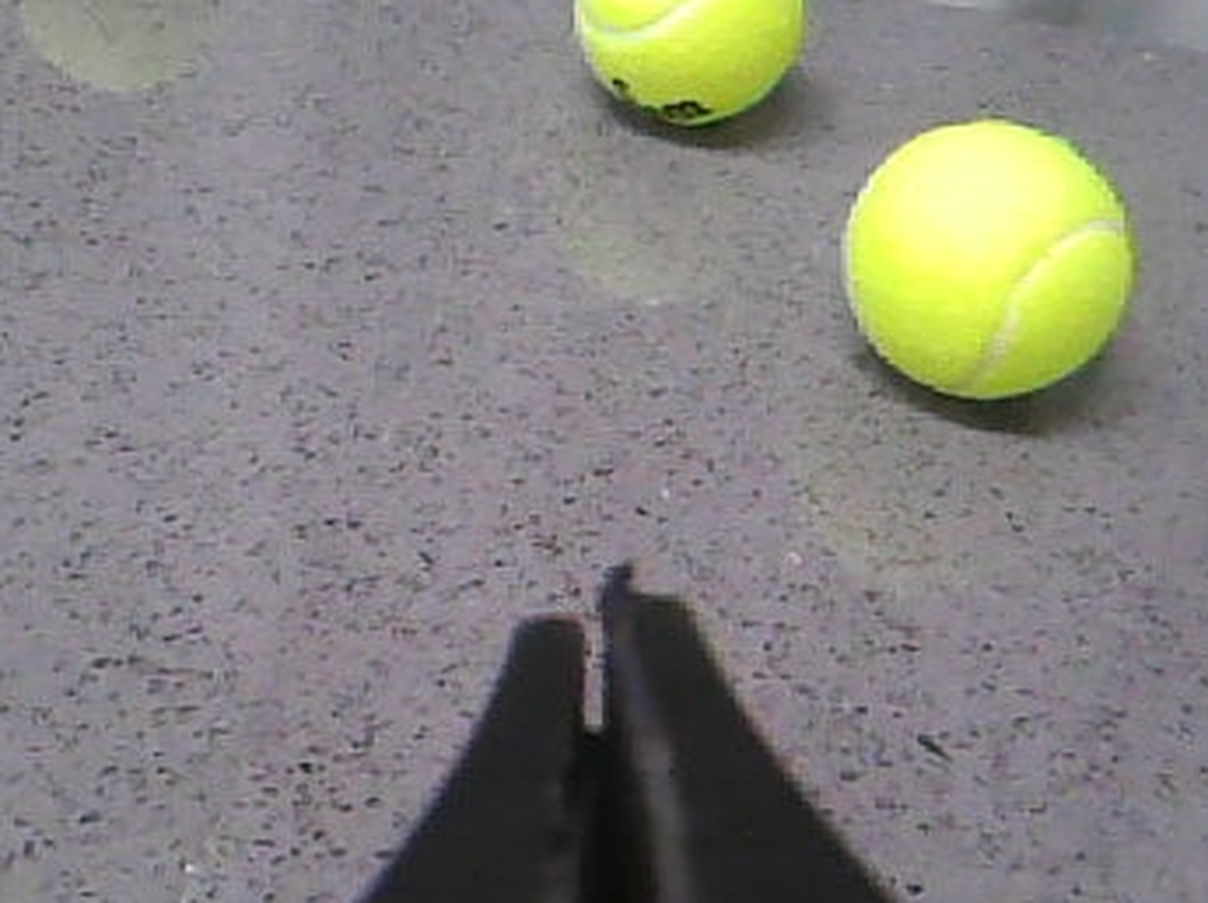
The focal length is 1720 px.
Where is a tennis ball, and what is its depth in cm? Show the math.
Location: (985, 243)
Endpoints: (850, 284), (1125, 234)
Apparent size = √((1125 − 850)² + (284 − 234)²) = 280 px
True size ≈ 6.4 cm
Depth = focal length × true size ÷ apparent size = 1720 × 6.4 ÷ 280 = 39.3 cm
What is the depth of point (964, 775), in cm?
32.4
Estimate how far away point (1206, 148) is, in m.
0.561
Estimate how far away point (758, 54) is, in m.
0.498
